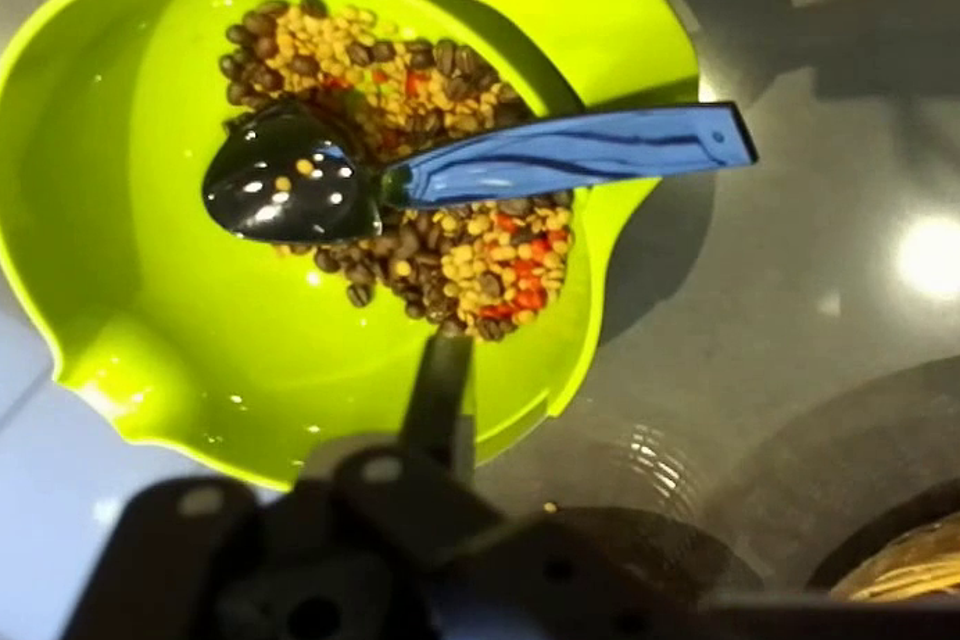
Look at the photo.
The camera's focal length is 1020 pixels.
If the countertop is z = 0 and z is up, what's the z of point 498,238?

Approximately 3 cm

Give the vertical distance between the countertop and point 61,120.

Approximately 5 cm

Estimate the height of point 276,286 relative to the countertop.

Approximately 2 cm

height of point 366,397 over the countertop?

Approximately 4 cm

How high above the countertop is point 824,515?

Approximately 0 cm

